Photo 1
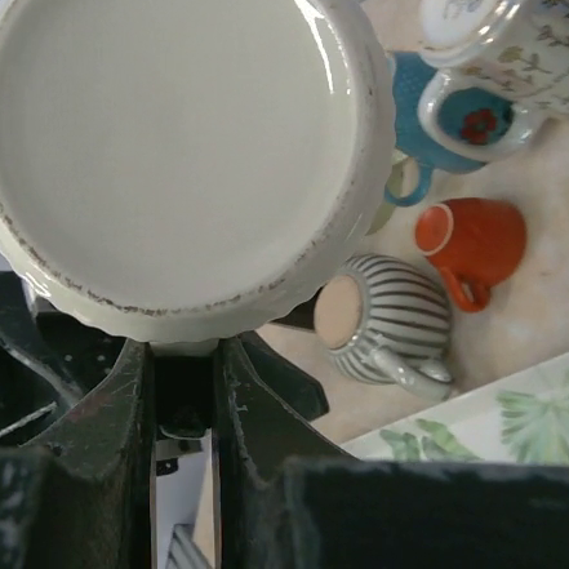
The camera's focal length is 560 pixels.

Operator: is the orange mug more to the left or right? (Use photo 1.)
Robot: right
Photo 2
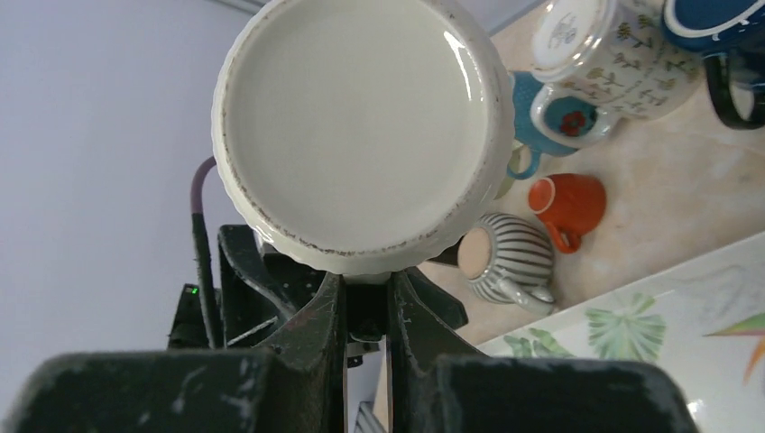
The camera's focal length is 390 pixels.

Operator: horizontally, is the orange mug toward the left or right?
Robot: right
